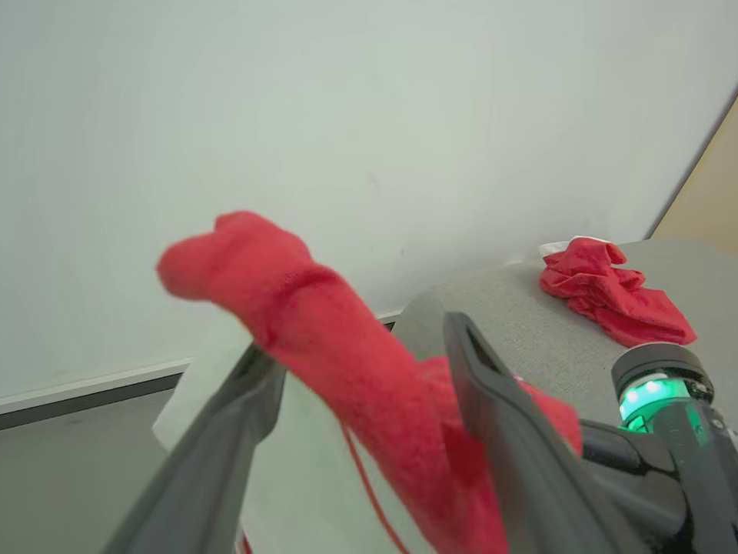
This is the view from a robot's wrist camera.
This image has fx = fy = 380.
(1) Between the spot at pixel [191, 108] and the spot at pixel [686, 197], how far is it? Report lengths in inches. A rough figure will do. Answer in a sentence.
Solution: distance from the spot at pixel [686, 197] to the spot at pixel [191, 108] is roughly 63 inches
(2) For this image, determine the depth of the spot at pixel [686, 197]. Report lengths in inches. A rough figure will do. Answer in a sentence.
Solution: Along the camera's viewing axis, the spot at pixel [686, 197] is 52 inches out.
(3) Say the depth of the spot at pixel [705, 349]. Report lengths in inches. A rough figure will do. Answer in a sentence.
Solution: The spot at pixel [705, 349] has a depth from the camera of 22 inches.
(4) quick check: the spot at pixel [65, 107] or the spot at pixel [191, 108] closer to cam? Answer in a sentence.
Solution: For the spot at pixel [65, 107] versus the spot at pixel [191, 108], closer to the camera is the spot at pixel [65, 107].
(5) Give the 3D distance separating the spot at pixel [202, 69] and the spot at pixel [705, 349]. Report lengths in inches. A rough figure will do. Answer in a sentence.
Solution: Measured point to point, the spot at pixel [202, 69] and the spot at pixel [705, 349] are 33 inches apart.
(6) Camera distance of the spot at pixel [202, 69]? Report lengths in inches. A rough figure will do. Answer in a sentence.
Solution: The z-distance from the camera to the spot at pixel [202, 69] is 20 inches.
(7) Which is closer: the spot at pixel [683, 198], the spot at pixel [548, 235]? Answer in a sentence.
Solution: Weighing the spot at pixel [683, 198] against the spot at pixel [548, 235] for camera distance, the nearer is the spot at pixel [548, 235].
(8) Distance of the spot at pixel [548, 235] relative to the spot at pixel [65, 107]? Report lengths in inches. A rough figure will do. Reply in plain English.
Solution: Straight-line distance, the spot at pixel [65, 107] to the spot at pixel [548, 235]: 46 inches.
